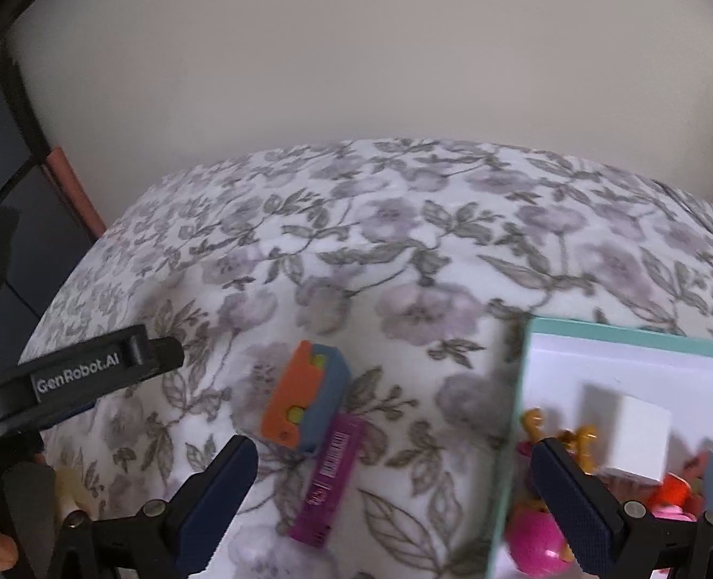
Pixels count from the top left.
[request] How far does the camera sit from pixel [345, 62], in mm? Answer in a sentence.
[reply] From the viewpoint of this photo, pixel [345, 62] is 410 millimeters away.
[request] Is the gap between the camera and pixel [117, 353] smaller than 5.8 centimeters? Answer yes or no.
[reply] No
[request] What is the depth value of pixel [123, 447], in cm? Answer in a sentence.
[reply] Along the camera's viewing axis, pixel [123, 447] is 21.3 centimeters out.
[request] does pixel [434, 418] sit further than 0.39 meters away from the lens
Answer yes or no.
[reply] No
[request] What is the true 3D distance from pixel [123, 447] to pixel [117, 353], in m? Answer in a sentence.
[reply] In the real scene, pixel [123, 447] and pixel [117, 353] are separated by 0.194 meters, point to point.
